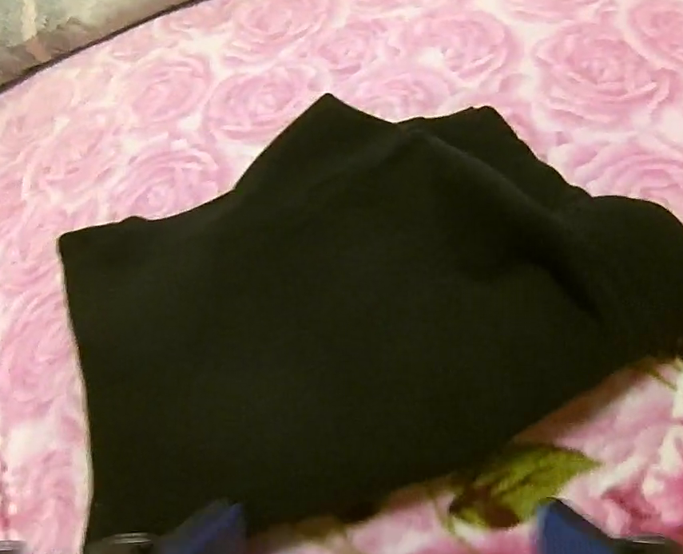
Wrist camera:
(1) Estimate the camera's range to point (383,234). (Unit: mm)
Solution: 341 mm
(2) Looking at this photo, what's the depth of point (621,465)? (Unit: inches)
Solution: 10.9 in
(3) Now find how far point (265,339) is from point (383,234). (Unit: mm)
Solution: 91 mm
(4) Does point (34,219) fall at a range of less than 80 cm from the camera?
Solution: yes
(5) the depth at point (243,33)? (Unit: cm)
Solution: 61.1 cm
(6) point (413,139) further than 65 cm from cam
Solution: no
